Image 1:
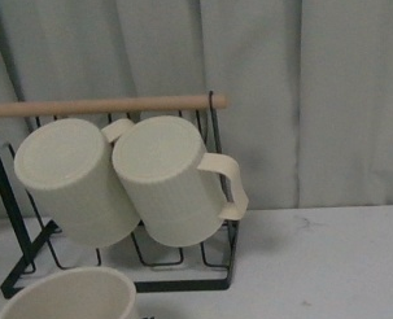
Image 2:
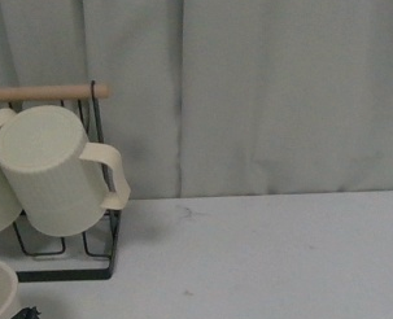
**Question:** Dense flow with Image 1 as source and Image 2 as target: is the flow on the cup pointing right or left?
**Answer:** left

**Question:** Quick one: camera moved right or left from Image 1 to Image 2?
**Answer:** right

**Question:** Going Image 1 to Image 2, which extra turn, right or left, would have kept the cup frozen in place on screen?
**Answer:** left

